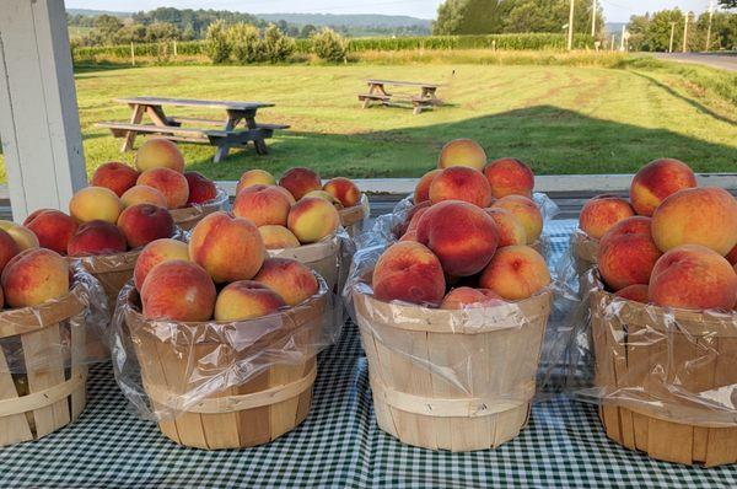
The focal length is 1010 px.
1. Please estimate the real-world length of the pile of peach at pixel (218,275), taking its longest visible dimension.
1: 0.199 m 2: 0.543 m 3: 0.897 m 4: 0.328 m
1
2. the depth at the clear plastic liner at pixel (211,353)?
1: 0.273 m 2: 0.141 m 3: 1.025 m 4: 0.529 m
3
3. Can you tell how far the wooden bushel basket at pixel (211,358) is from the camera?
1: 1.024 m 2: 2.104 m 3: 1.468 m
1
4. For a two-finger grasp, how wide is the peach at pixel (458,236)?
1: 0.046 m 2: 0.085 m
2
